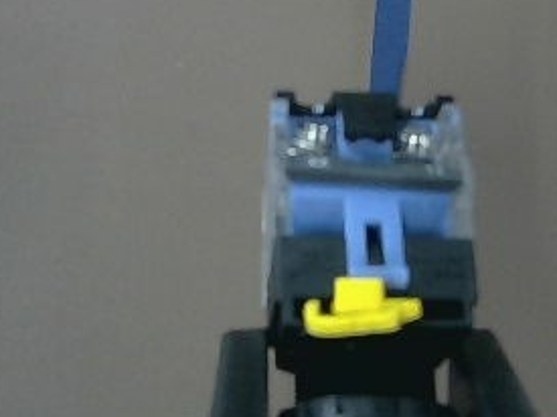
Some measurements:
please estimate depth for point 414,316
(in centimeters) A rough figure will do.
13 cm

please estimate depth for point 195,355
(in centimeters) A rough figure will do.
24 cm

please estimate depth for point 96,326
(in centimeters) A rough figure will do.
24 cm

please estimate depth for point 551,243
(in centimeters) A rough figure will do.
25 cm

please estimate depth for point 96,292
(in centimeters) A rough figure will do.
24 cm

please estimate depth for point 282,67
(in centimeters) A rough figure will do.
25 cm

